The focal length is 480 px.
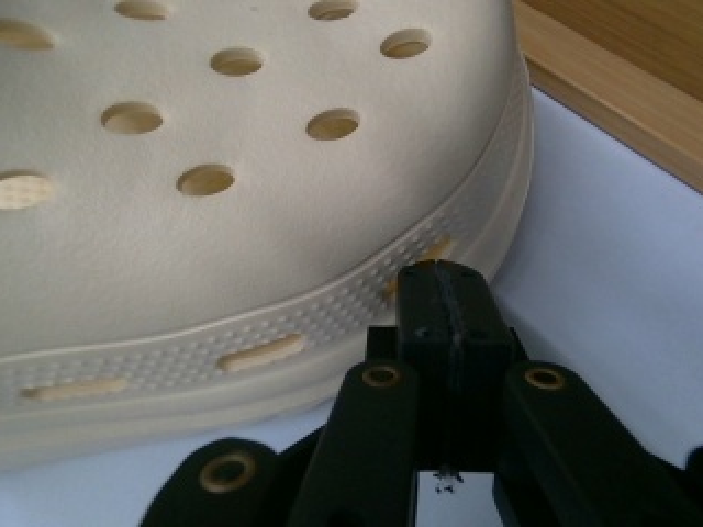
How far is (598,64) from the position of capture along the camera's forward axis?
0.148 meters

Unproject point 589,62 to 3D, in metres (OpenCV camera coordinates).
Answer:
(0.077, -0.065, 0.149)

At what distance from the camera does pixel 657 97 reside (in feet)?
0.456

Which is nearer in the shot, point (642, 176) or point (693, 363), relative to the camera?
point (693, 363)

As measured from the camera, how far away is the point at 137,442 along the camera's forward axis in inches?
4.31

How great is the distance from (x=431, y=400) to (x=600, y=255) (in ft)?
0.274

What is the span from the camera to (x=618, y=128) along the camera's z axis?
0.142 m

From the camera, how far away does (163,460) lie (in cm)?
11.1

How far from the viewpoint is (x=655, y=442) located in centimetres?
10.9

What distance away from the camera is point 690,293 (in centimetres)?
12.2

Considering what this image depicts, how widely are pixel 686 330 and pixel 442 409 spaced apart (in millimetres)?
85

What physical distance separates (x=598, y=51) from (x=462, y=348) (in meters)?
0.130

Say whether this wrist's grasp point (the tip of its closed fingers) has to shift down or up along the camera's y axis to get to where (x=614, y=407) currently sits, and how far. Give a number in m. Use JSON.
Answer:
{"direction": "down", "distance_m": 0.027}

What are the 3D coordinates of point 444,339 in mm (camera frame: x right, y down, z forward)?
(15, 12, 74)

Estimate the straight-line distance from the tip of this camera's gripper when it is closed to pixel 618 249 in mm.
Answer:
63

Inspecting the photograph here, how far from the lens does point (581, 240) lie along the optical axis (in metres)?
0.133

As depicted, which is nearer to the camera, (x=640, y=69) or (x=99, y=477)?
(x=99, y=477)

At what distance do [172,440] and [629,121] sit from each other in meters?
0.152

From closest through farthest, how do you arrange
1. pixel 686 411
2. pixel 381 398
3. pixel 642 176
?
pixel 381 398, pixel 686 411, pixel 642 176

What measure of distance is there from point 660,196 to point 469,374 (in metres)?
0.102

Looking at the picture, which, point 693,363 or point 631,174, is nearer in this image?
point 693,363

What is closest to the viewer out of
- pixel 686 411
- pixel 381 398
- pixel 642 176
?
pixel 381 398

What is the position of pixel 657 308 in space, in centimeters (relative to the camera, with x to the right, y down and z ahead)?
(8.2, 1.2, 12.2)

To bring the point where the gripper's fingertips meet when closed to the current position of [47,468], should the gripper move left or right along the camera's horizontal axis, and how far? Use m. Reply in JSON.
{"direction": "left", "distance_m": 0.088}

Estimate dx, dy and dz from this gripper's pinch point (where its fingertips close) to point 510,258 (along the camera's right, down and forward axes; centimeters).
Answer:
(2.9, -1.0, 2.3)

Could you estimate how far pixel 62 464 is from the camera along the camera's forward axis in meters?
0.116
